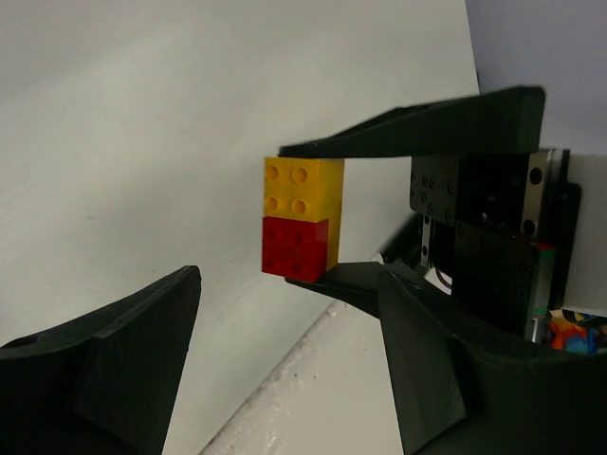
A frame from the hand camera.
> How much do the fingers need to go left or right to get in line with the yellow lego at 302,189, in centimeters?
0.6 cm to the right
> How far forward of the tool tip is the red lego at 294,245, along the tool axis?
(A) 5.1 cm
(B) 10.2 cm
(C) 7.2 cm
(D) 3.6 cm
D
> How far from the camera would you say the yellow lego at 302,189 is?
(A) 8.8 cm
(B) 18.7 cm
B
